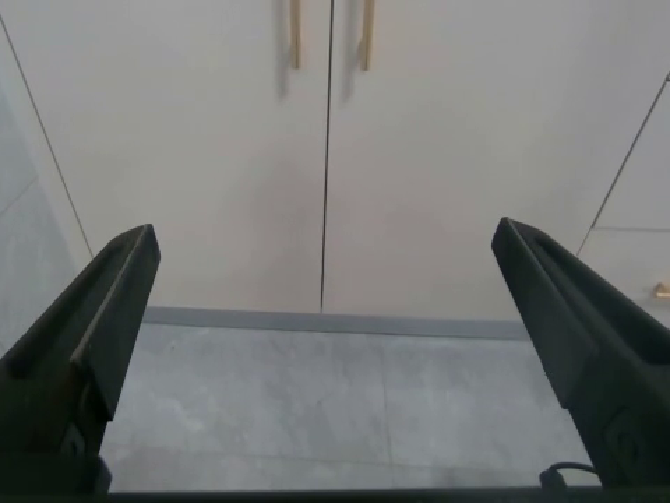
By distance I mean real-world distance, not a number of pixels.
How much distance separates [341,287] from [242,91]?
0.397 meters

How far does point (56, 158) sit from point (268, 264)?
1.213ft

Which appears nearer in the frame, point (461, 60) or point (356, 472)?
point (461, 60)

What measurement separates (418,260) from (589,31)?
39.6 cm

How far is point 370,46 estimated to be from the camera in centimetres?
54.4

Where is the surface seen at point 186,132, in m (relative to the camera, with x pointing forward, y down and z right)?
(0.623, -0.167, -0.208)

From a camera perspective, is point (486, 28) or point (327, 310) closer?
point (486, 28)

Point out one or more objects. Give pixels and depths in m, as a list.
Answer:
- pale cabinet fronts (450, 140): 0.647 m

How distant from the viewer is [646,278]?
843 mm

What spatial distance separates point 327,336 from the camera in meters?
0.985

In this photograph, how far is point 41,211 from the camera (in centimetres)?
66.4

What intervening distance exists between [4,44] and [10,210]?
0.702ft

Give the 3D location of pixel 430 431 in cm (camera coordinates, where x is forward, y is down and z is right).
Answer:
(85.0, 32.9, 17.3)

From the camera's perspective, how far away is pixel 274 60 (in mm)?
566

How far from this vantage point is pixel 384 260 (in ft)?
2.629

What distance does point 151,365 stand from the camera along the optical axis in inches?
35.54

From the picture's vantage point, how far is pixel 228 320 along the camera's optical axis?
0.965 m
